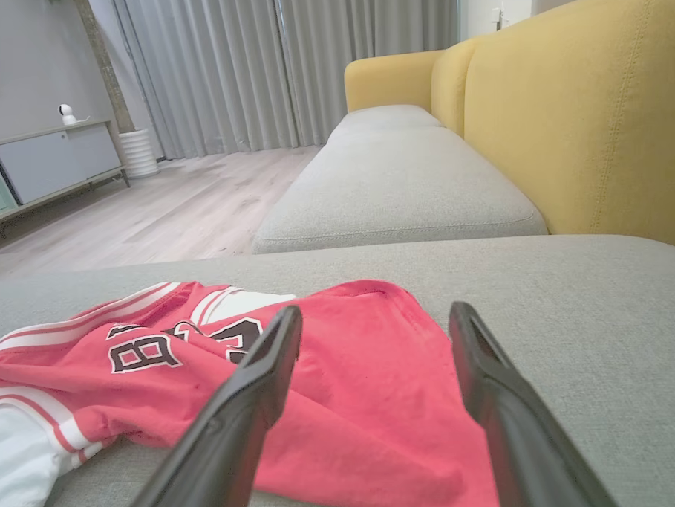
Not the pixel distance, the real one: how far is pixel (263, 97) from pixel (157, 32)?
Answer: 1.07 metres.
What's the distance from my viewpoint to pixel (549, 335)?
Answer: 0.27 metres.
Of the two, pixel (96, 39) and pixel (263, 97), which one is farther back?
Answer: Pixel (263, 97).
Estimate the camera's range to pixel (157, 32).
Answer: 3.60 metres.
